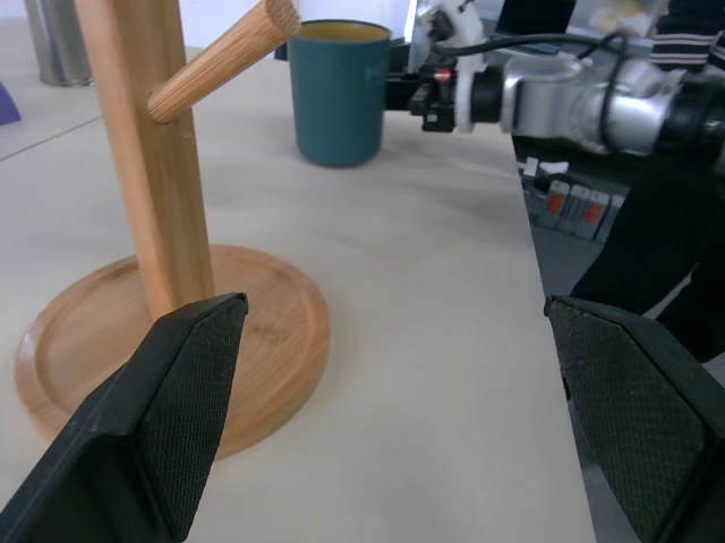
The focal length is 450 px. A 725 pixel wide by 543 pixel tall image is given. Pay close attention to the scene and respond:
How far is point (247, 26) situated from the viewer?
0.326 feet

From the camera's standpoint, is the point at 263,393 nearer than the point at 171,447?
No

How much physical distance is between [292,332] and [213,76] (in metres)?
0.126

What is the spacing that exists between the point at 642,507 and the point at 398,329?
6.80 inches

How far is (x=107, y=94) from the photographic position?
133 mm

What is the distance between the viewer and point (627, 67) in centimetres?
31.3

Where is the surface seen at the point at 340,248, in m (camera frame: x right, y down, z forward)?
(-0.014, -0.016, 0.294)

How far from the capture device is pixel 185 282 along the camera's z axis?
0.583 ft

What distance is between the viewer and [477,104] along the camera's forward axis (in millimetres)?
360

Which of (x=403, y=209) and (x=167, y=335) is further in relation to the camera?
(x=403, y=209)

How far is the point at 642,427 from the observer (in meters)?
0.068

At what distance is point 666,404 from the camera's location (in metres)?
0.064

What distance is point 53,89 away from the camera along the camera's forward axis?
485 mm

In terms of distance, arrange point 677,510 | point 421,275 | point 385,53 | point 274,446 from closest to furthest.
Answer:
1. point 677,510
2. point 274,446
3. point 421,275
4. point 385,53

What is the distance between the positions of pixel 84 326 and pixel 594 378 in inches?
8.23

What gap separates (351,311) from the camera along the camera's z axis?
0.247 meters

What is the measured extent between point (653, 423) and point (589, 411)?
1.7 centimetres

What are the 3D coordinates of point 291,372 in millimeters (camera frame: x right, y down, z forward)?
(-30, 43, 193)

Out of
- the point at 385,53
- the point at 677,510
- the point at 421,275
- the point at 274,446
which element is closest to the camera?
the point at 677,510

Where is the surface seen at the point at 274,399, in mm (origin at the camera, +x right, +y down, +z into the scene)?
(-36, 52, 182)

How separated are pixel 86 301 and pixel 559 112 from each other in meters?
0.340

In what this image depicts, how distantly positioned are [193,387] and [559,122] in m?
0.353

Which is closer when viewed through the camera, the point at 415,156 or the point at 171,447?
the point at 171,447
